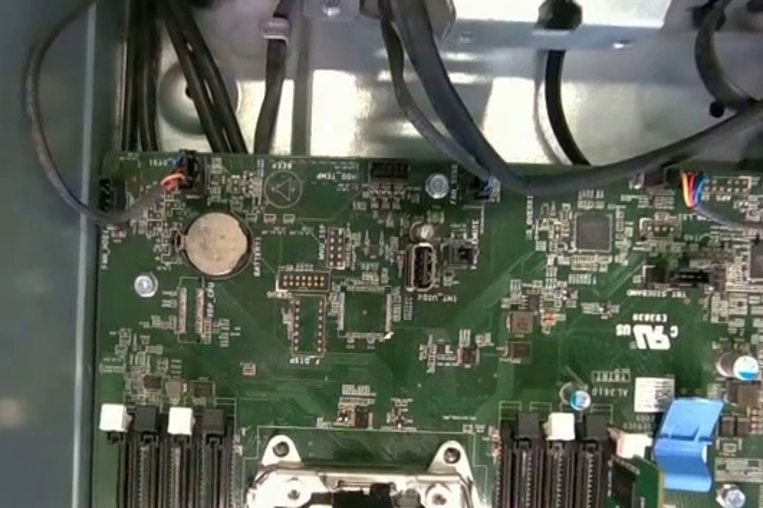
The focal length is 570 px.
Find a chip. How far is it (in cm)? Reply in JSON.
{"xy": [594, 227], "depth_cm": 18.6}
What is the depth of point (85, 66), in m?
0.178
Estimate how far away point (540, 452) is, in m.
0.183
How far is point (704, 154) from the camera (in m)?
0.193
